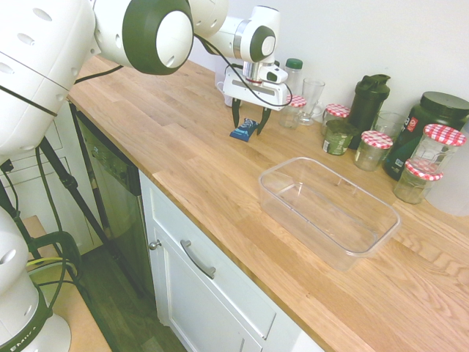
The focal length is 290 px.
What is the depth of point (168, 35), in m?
0.34
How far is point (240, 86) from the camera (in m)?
0.86
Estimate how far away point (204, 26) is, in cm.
48.9
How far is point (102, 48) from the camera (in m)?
0.37
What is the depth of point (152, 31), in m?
0.33
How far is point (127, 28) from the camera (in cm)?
32.8
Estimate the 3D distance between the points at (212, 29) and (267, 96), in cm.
34.6
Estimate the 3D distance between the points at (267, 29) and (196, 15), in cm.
27.8
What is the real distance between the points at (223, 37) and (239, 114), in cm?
26.9
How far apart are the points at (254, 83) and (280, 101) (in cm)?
9.4
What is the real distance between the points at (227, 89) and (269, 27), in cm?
23.6
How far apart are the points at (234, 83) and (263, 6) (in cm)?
22.0
